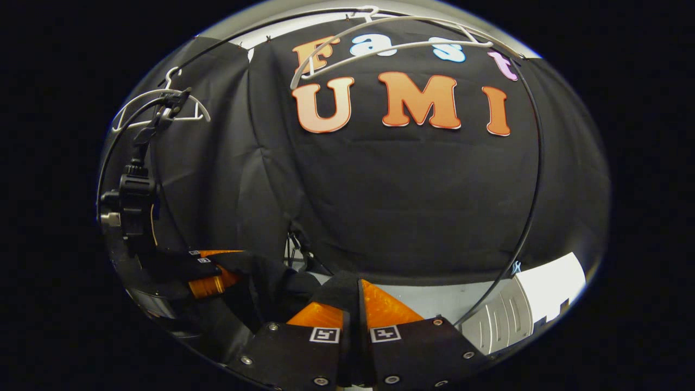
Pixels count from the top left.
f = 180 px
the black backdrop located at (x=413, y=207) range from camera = 84 centimetres
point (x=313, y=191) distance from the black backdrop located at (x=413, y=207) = 56 centimetres
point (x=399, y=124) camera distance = 71 centimetres
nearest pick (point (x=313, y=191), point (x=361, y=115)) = point (x=361, y=115)
